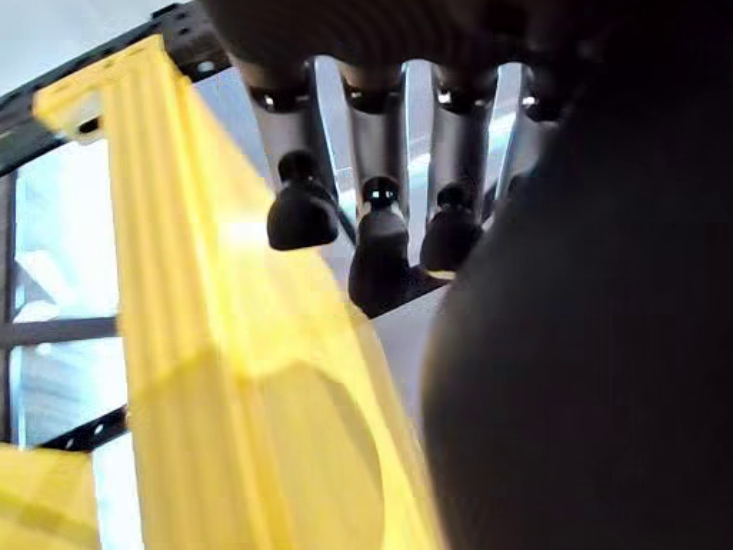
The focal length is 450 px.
### I'd like to know the distance between the surface at (515, 243) and the surface at (529, 169). Roughly is fine.
23 mm

### I'd like to know the distance between the surface at (266, 455) and the surface at (319, 242). Roughly is fine.
57 mm

### I'd like to know the distance between the surface at (256, 435) and the surface at (395, 126). Roughly is fine.
89 mm

### what is distance of the surface at (256, 435) to the camera
Roughly is fine.
114 mm

### Which sits in front relative to the camera, the surface at (515, 243) or the surface at (395, 126)?
the surface at (515, 243)

